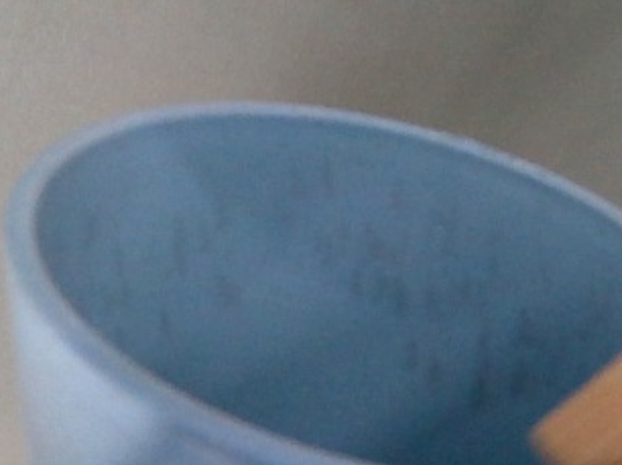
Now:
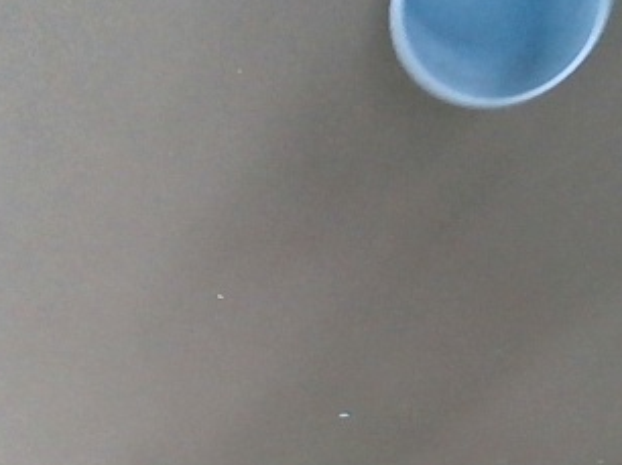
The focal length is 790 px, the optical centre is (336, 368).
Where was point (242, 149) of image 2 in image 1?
hidden
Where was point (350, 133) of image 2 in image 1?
hidden
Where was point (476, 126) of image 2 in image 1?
hidden
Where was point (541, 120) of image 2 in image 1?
hidden
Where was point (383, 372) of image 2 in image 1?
hidden
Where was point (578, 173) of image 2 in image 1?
hidden
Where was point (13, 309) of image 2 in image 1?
out of view
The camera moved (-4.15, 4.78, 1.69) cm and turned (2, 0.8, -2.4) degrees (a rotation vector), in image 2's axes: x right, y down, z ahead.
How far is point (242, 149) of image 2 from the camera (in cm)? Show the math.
In image 1: hidden, so can't triangulate
Estimated depth ≈ 44.0 cm
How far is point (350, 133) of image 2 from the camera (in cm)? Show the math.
In image 1: hidden, so can't triangulate
Estimated depth ≈ 43.4 cm
